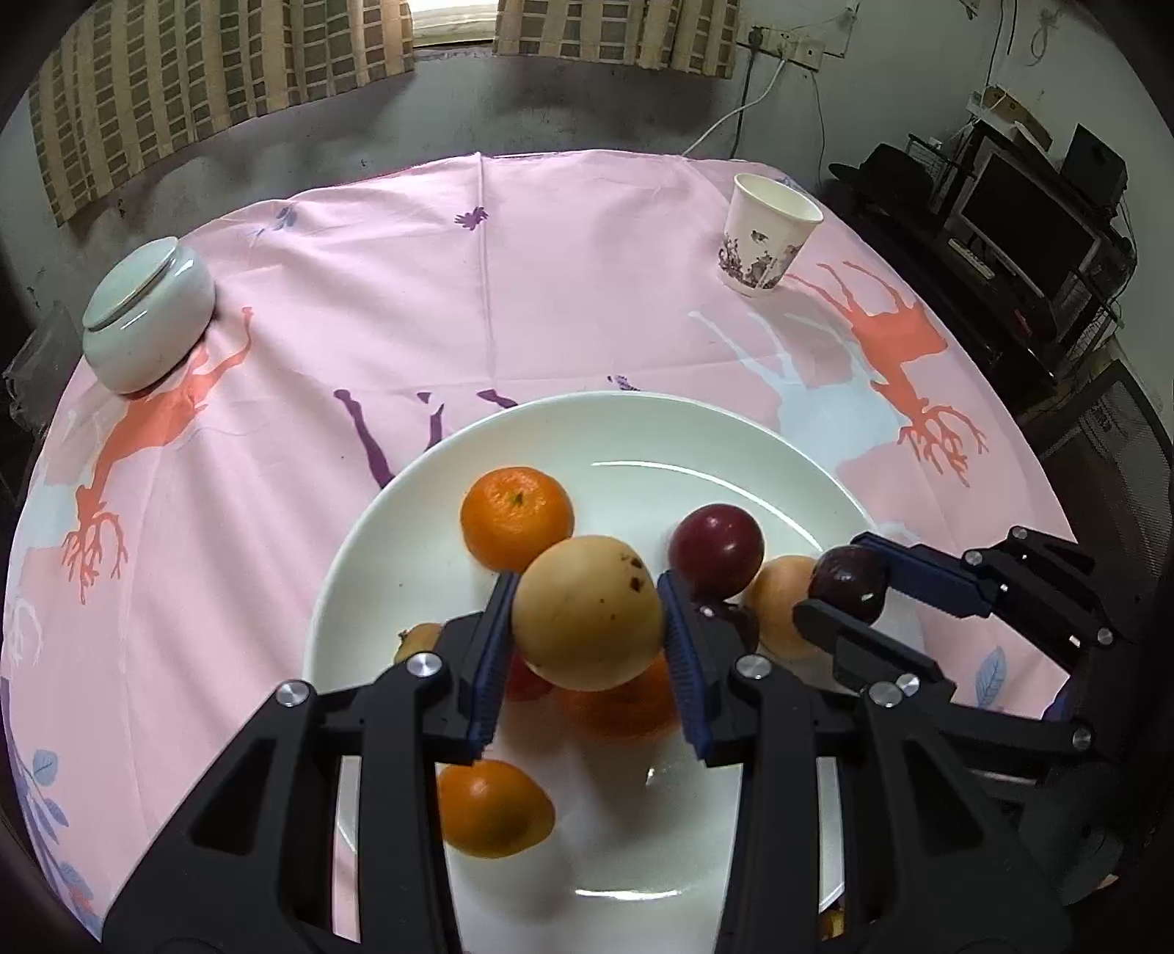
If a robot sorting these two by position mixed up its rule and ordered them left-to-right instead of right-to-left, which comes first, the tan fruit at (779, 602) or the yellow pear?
The yellow pear
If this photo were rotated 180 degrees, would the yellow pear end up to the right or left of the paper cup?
Right
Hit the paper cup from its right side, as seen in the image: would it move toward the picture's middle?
Yes
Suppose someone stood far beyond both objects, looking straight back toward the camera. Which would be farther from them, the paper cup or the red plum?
The red plum
